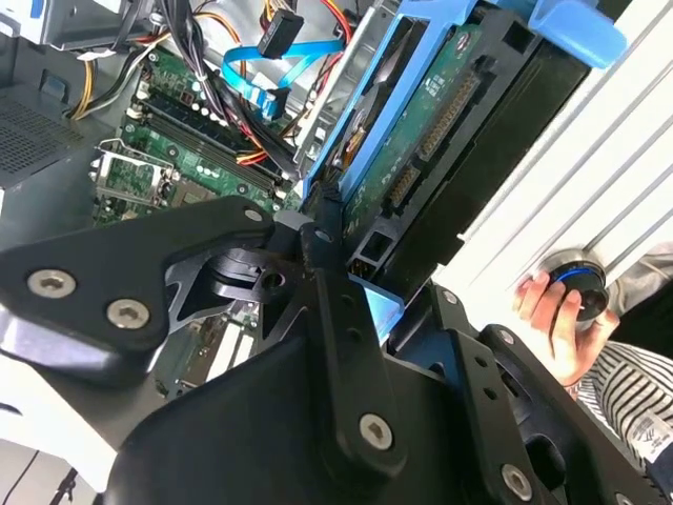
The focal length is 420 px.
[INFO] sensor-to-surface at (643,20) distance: 14 in.
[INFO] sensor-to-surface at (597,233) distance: 18 in.
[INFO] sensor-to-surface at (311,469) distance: 2 in.
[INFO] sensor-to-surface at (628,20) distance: 14 in.
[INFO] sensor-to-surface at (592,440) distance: 3 in.
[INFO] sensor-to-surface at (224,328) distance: 20 in.
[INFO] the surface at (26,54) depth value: 15 in.
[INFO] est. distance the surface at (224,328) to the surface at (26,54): 13 in.
